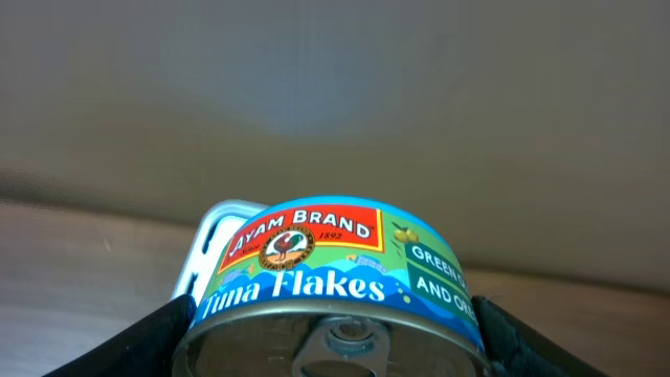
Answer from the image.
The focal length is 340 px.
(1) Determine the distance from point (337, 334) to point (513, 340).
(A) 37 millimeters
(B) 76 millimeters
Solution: (A)
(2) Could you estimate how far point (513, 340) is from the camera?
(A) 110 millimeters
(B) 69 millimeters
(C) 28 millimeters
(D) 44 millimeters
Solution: (B)
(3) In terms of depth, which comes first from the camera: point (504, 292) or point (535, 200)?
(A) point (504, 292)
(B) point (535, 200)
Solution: (B)
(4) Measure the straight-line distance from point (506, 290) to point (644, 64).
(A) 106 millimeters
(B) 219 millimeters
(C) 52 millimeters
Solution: (B)
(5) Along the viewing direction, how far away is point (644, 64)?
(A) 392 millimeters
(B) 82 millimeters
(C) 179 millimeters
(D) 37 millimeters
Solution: (C)
